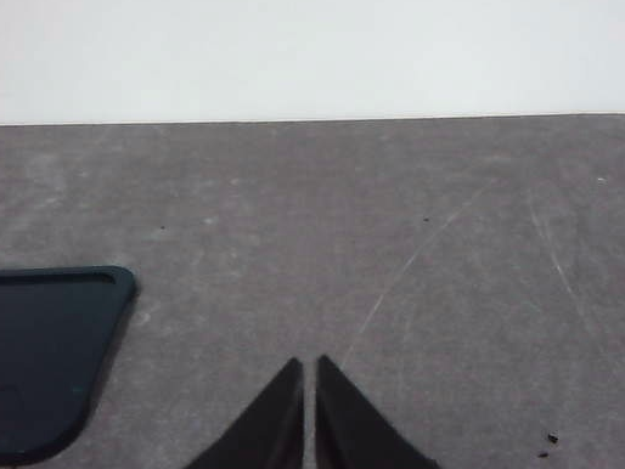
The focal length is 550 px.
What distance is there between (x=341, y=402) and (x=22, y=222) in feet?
1.441

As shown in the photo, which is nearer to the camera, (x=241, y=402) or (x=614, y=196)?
(x=241, y=402)

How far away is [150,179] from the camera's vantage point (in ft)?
1.762

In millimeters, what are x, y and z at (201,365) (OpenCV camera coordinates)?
(-63, 74, 310)

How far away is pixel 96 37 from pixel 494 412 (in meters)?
0.592

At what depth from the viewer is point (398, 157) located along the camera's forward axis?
1.941ft

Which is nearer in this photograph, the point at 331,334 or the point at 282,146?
the point at 331,334

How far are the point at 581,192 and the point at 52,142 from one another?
1.833ft

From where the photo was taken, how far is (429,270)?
1.299ft

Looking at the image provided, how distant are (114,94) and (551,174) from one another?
506mm

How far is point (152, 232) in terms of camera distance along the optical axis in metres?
0.443

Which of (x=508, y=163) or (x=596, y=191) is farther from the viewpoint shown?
(x=508, y=163)

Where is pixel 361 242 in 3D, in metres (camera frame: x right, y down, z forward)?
(0.039, 0.006, 0.429)

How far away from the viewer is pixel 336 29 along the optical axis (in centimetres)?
65.3

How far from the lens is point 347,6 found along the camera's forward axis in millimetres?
642

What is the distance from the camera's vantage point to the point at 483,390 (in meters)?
0.293

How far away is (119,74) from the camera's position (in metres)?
0.662
